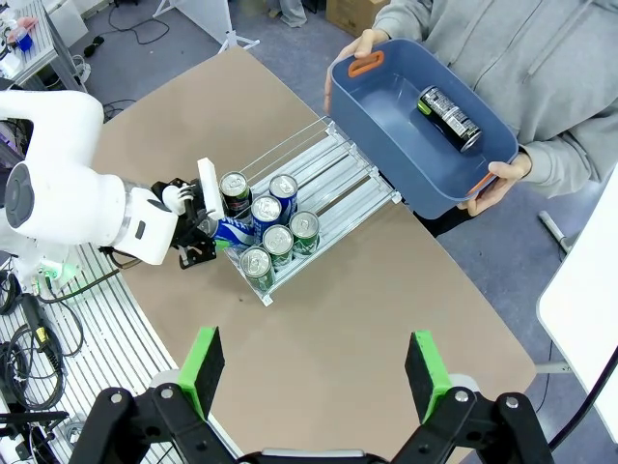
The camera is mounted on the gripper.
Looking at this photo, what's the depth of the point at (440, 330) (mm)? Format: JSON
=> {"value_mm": 676}
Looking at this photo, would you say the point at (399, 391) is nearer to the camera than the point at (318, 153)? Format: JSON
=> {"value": true}
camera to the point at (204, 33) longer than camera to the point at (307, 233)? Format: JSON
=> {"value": true}
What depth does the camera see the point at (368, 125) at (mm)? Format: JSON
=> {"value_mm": 510}
